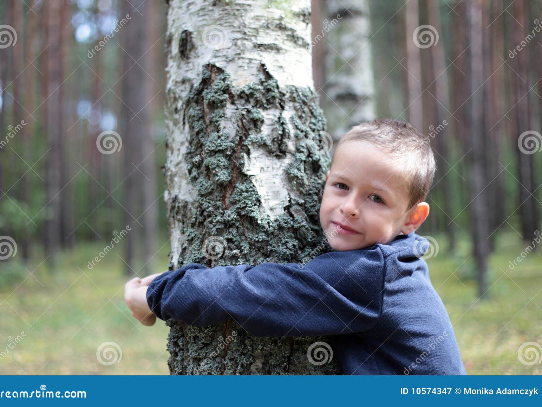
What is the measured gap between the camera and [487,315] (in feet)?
17.4

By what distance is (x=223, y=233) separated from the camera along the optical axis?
1640 millimetres

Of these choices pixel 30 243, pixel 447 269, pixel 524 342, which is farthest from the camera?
pixel 30 243

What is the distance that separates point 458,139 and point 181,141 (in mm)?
17313

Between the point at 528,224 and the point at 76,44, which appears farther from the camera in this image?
the point at 76,44

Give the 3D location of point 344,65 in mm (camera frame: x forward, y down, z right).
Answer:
(5777, -1855, 988)

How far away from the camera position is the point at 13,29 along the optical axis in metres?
9.65

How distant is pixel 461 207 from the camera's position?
17.3 m

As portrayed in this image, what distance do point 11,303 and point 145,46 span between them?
20.7ft

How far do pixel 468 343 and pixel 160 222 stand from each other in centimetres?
1929

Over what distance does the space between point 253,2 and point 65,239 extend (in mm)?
16496

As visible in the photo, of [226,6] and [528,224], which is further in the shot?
[528,224]

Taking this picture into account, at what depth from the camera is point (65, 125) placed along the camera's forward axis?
15.9 m

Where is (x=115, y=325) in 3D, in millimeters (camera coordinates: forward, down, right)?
(6314, 1807, -2301)

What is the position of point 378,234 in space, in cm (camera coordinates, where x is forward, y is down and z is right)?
(159, 11, 40)

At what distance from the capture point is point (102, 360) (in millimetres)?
5109

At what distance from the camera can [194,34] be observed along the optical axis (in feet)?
5.76

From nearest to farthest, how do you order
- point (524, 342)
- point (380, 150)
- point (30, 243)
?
point (380, 150)
point (524, 342)
point (30, 243)

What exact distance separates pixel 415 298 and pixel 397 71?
78.3ft

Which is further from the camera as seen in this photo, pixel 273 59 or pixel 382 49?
pixel 382 49

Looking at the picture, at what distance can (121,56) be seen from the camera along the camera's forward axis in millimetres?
14608

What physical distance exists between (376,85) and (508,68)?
8186 mm
